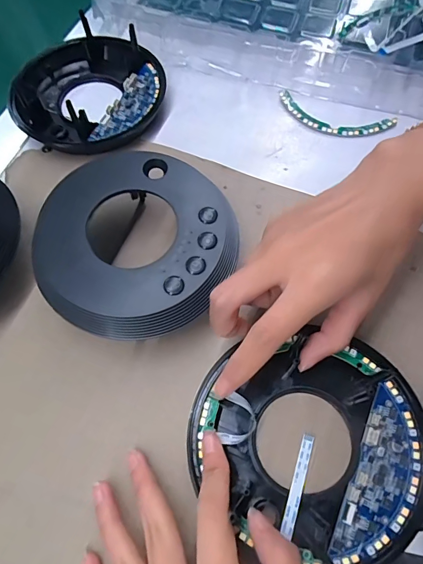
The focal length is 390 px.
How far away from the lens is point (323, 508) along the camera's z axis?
208 mm

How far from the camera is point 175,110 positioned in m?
0.34

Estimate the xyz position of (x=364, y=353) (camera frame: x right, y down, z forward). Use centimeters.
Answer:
(9.2, 4.3, 23.1)

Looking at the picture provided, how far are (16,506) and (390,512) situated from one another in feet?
0.68

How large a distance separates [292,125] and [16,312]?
0.864 ft

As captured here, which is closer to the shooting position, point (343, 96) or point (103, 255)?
point (103, 255)

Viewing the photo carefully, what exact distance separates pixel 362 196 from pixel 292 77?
189 mm

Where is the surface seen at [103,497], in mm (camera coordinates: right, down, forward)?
(-59, 117, 207)

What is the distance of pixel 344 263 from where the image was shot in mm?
194

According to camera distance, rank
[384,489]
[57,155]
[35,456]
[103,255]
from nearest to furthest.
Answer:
1. [384,489]
2. [35,456]
3. [103,255]
4. [57,155]

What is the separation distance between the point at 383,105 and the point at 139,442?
33.0 centimetres

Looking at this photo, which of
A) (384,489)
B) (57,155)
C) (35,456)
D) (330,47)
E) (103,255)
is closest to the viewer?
(384,489)

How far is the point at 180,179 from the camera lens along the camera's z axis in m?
0.26

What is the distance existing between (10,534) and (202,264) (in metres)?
0.19

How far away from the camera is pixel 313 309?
19.1 cm

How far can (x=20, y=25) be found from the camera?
2.833 feet

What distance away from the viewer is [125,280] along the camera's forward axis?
0.22m

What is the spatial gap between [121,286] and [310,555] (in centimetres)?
17.3

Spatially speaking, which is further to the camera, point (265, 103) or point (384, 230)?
point (265, 103)

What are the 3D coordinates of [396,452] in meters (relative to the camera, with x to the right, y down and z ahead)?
(0.101, 0.093, 0.210)

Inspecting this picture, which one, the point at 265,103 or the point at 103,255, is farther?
the point at 265,103

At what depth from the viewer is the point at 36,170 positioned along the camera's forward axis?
0.32 m

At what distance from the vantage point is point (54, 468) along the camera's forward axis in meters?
0.23
